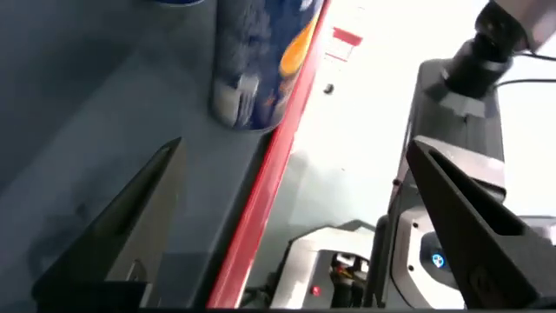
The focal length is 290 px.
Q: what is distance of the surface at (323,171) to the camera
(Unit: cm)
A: Roughly 132.7cm.
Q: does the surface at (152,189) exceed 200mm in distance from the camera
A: Nope.
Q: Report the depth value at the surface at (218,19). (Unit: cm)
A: Roughly 17.1cm.
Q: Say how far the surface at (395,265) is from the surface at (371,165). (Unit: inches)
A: Roughly 43.2in.
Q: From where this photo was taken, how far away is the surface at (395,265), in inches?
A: Roughly 14.5in.
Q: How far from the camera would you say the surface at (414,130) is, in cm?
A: Roughly 47.4cm.
